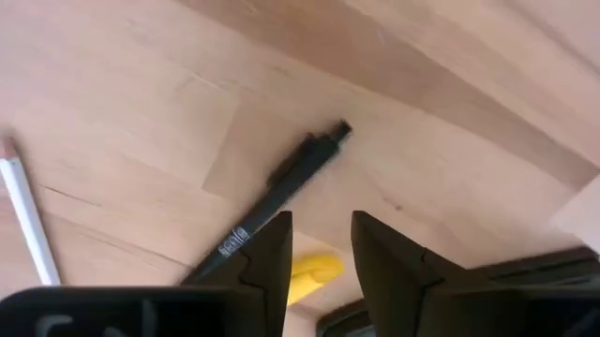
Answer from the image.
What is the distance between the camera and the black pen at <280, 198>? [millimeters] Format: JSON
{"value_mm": 133}
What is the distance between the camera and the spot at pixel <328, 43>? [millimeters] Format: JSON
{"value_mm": 108}
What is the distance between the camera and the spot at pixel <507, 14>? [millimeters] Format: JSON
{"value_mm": 103}
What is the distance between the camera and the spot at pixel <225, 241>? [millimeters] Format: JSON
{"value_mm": 147}
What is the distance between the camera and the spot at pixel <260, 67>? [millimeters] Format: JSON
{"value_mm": 112}
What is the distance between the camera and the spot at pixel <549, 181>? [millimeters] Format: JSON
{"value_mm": 132}
